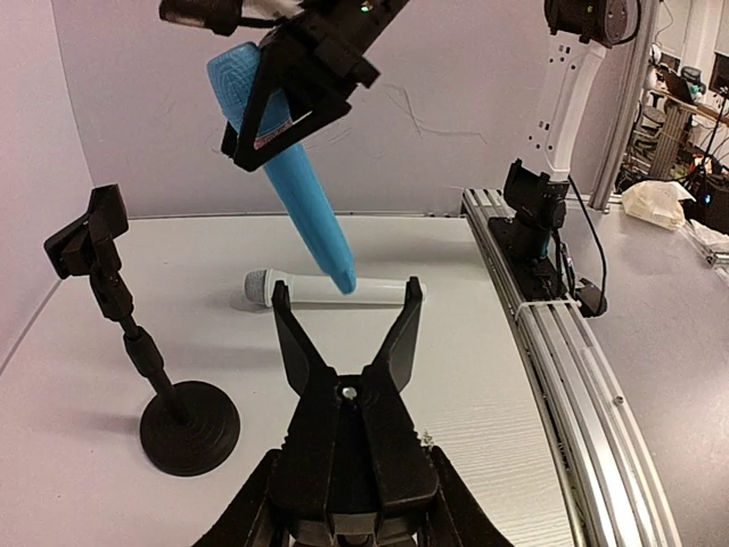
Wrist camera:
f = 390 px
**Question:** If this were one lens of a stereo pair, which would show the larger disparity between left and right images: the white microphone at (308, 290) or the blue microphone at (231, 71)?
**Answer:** the blue microphone

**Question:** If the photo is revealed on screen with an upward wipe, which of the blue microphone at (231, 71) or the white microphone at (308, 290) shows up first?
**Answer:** the white microphone

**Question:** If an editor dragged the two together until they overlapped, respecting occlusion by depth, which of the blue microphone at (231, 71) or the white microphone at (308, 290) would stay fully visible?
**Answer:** the blue microphone

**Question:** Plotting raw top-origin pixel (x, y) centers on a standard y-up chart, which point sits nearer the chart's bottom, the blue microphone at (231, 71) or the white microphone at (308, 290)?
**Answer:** the blue microphone

